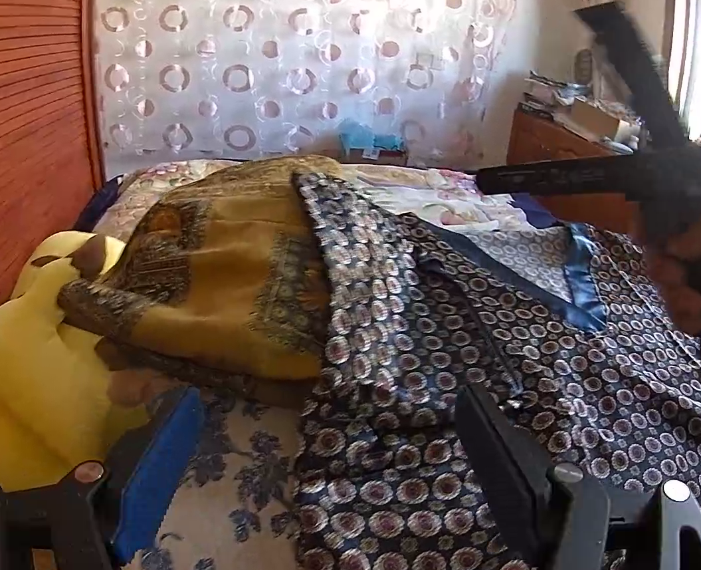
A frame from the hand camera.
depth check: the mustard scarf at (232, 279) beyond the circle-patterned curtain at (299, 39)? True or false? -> False.
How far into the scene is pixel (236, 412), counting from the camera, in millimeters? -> The camera is 231 millimeters from pixel (236, 412).
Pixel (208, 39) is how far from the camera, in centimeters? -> It's 163.2 centimeters away.
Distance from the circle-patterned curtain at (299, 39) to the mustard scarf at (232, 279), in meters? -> Roughly 1.885 meters.
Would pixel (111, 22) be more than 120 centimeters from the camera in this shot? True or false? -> True.
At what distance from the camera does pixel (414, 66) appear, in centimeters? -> Maybe 186.1 centimeters.
